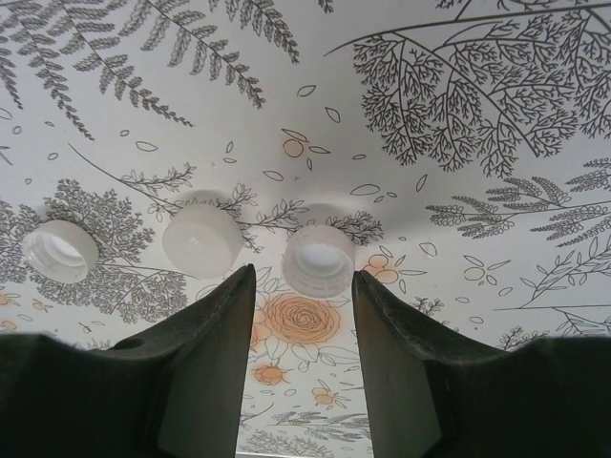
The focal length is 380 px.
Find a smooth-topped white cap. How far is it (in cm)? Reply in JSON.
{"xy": [202, 238], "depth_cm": 15.4}
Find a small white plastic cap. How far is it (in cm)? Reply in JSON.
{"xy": [60, 250], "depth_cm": 17.1}
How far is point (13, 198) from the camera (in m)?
0.17
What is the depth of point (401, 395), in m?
0.07
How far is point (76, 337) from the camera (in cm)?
22.9
